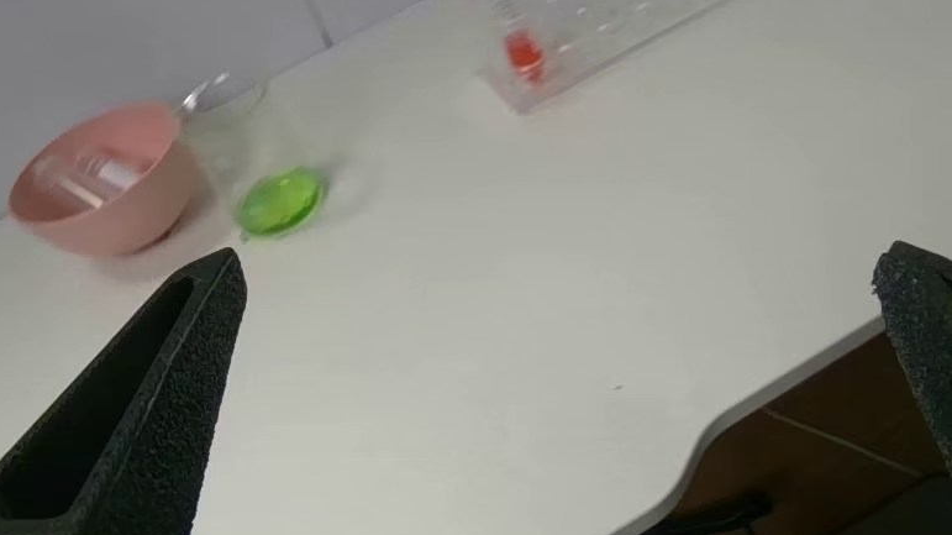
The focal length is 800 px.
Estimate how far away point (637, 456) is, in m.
0.43
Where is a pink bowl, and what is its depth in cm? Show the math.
Pixel: (109, 231)
Endpoints: (22, 223), (189, 152)
Apparent size = √((189 − 22)² + (223 − 152)²) = 181 px
Real size ≈ 13.5 cm
Depth = focal length × real size / apparent size = 800 × 13.5 / 181 = 59.7 cm
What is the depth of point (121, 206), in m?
0.59
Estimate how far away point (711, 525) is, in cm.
114.0
